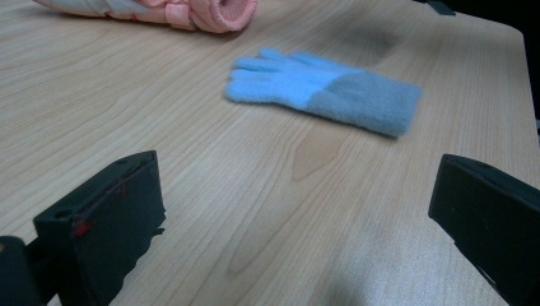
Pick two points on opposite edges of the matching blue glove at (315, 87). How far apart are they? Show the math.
Actual span ~ 13.5 cm
Opposite edges: (232, 68), (416, 110)
Apparent span = sqrt((416 - 232)**2 + (110 - 68)**2) = 189 px
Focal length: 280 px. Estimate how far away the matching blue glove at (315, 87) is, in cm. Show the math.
Distance from the camera = focal length * actual span / apparent span = 280 * 13.5 / 189 = 20.0 cm
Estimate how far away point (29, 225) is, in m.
0.122
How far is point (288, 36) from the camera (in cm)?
27.1
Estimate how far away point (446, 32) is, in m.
0.312
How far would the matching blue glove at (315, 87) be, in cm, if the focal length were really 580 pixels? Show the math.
Distance from the camera = focal length * actual span / apparent span = 580 * 13.5 / 189 = 41.4 cm
